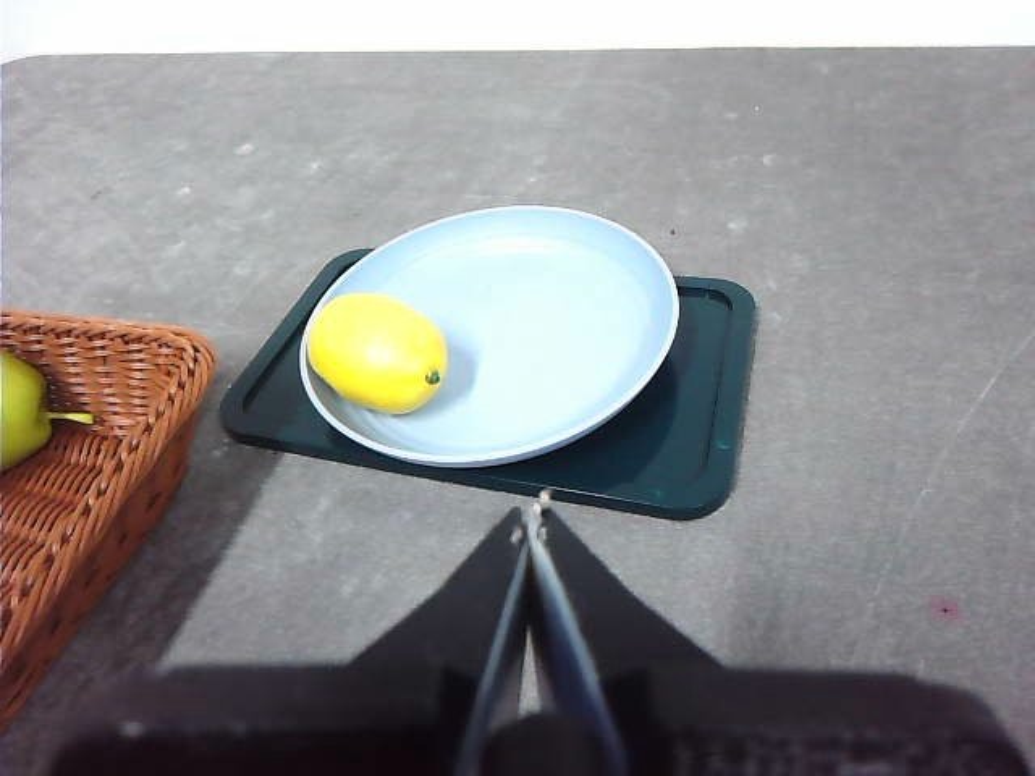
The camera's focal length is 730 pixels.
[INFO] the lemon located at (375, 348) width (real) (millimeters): 70
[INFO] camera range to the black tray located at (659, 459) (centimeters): 33.8
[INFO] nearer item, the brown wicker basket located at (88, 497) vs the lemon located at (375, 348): brown wicker basket
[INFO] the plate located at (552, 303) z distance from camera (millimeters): 416
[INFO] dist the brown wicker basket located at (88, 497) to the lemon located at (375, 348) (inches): 5.1
